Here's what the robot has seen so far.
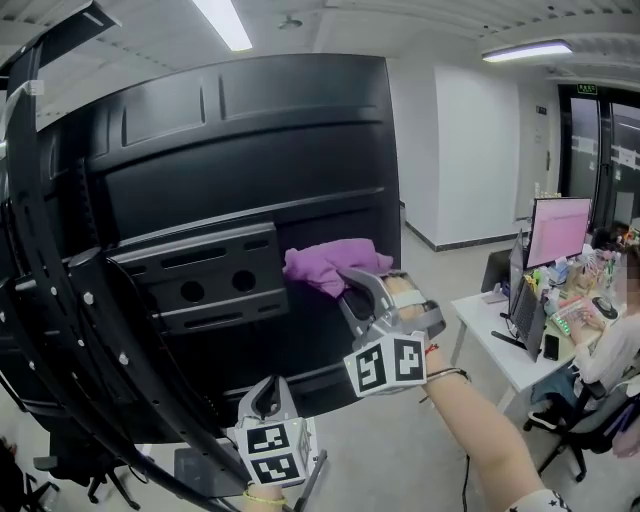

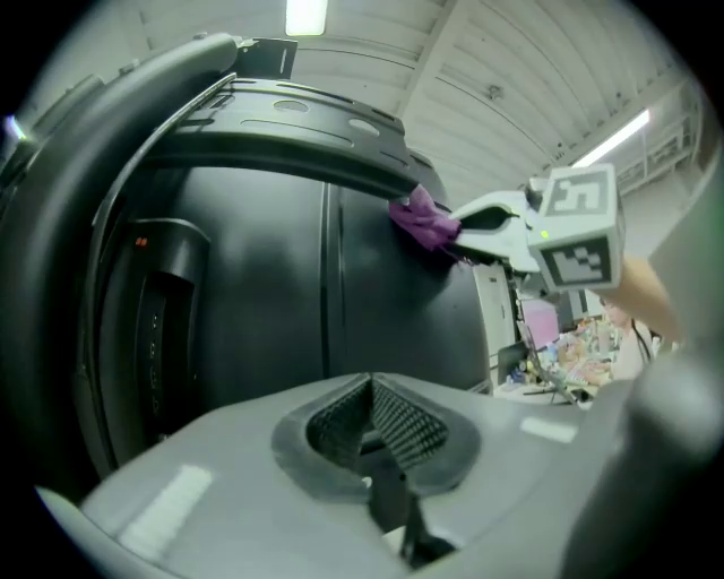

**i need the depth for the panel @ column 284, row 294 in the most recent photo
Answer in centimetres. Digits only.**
14.7

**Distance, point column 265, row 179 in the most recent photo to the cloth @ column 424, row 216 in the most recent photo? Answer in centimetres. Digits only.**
20.1

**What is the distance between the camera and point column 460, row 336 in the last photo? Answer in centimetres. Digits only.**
22.1

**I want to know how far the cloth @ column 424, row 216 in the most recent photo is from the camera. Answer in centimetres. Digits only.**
19.6

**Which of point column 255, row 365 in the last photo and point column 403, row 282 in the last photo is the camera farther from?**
point column 403, row 282 in the last photo

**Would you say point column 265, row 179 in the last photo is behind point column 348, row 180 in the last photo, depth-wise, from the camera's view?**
Yes

